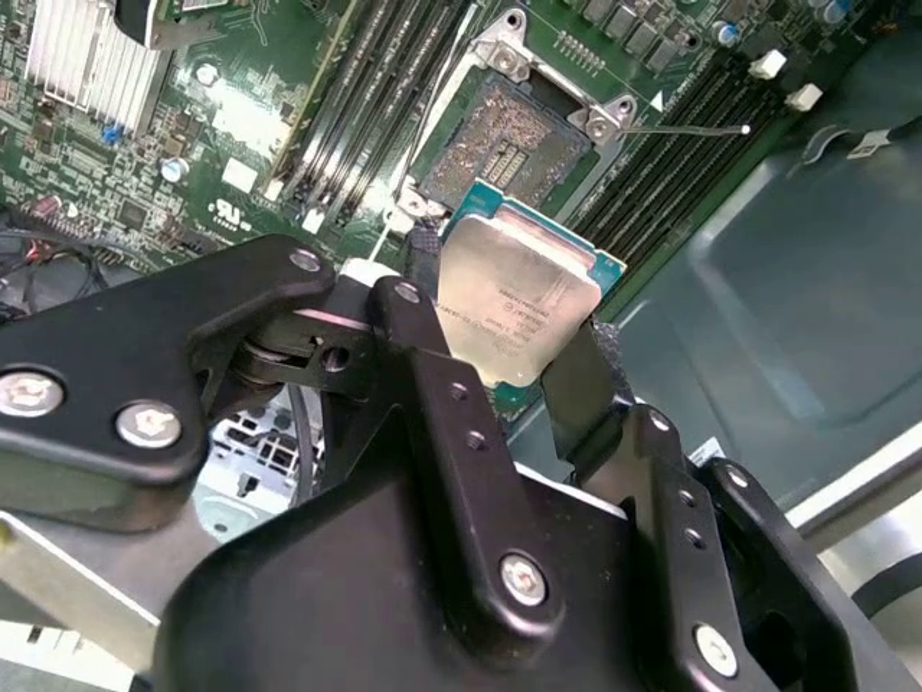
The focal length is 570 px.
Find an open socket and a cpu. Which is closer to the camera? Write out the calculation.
Open socket: pixel (512, 139), depth ≈ 23.5 cm
Cpu: pixel (520, 287), depth ≈ 14.5 cm
Compare the depths: 14.5 < 23.5
Closer to the camera: cpu
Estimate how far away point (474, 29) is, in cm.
21.7
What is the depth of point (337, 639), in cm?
5.3
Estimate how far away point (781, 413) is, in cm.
17.5
